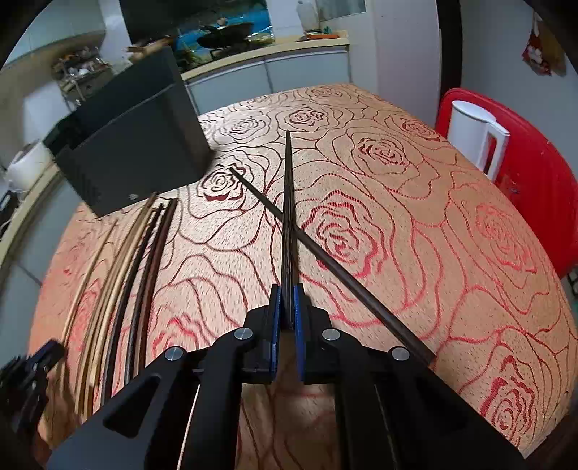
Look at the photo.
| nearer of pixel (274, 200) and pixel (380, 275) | pixel (380, 275) |
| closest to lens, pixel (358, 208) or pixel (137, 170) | pixel (358, 208) |
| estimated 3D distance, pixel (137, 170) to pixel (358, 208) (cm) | 24 |
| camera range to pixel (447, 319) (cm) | 10 |
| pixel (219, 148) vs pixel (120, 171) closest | pixel (120, 171) |
